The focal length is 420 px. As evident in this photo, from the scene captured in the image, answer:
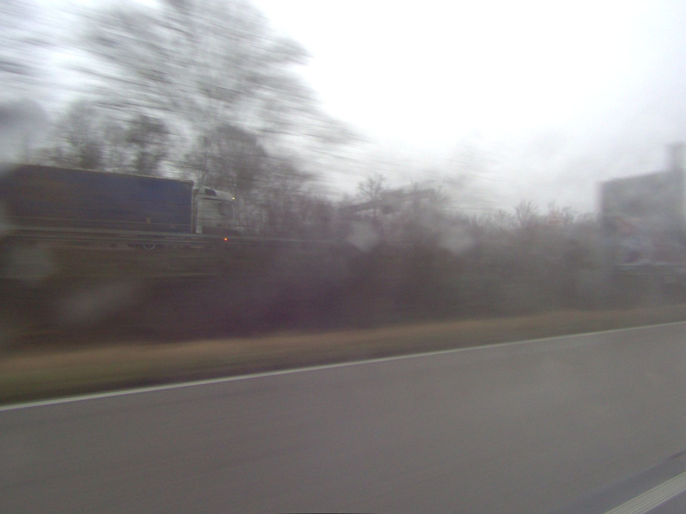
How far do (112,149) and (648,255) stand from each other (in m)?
18.5

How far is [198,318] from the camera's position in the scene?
948 cm

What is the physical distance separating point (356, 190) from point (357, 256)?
4.05m

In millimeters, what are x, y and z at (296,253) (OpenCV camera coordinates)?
(-1286, -94, 11653)

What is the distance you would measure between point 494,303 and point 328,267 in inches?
237

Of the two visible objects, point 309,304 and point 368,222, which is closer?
point 309,304

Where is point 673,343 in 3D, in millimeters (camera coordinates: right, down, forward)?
(6208, 1574, 8148)

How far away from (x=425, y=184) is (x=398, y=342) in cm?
1094

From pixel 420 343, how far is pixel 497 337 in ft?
6.09

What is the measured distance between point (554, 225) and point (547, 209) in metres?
1.26

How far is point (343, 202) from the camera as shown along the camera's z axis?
43.3ft

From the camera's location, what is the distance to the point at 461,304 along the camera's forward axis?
12786 mm

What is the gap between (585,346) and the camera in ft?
24.8

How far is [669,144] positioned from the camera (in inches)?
642

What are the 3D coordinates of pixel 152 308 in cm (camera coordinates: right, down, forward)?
(-456, 119, 995)

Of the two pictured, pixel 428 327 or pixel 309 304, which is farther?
pixel 309 304

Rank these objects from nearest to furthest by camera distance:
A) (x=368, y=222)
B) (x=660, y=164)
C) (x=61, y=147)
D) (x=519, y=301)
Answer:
(x=61, y=147) → (x=368, y=222) → (x=519, y=301) → (x=660, y=164)

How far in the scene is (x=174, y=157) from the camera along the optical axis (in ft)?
47.8

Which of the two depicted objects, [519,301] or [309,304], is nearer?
[309,304]

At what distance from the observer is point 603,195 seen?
1858cm

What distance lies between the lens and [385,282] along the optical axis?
1288cm

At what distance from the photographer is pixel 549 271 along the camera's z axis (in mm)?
17930

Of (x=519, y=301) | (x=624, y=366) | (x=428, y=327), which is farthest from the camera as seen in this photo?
(x=519, y=301)
